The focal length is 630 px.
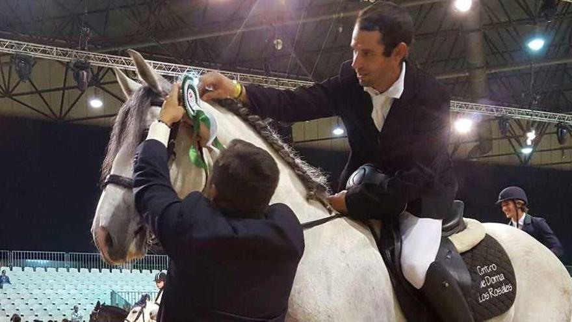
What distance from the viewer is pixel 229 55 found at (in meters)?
14.3

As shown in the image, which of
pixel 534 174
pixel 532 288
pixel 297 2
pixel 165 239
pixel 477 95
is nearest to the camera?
pixel 165 239

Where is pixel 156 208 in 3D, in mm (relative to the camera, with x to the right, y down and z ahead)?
(-316, 116, 1538)

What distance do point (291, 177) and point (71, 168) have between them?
13.5 meters

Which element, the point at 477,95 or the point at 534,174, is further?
the point at 534,174

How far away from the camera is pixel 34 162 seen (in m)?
14.6

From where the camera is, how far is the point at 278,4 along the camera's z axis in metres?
11.5

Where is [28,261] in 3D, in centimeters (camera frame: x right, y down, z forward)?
(-575, 225, 1412)

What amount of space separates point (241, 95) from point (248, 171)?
77cm

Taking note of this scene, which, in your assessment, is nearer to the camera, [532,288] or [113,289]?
[532,288]

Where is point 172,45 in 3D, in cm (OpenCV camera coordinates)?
(-244, -249, 1358)

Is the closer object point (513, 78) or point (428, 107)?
point (428, 107)

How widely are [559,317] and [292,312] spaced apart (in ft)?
4.30

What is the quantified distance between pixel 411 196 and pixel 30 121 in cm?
1400

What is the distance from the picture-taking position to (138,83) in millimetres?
2189

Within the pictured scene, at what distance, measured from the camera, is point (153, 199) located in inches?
61.7

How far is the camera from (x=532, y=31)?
14062 mm

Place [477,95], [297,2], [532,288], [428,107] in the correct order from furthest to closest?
[477,95] → [297,2] → [532,288] → [428,107]

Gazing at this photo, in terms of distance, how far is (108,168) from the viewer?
6.49 ft

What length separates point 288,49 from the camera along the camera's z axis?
14.0 metres

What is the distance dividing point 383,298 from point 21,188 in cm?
1388

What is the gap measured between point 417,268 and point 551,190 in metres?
18.4

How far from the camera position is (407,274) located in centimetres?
203
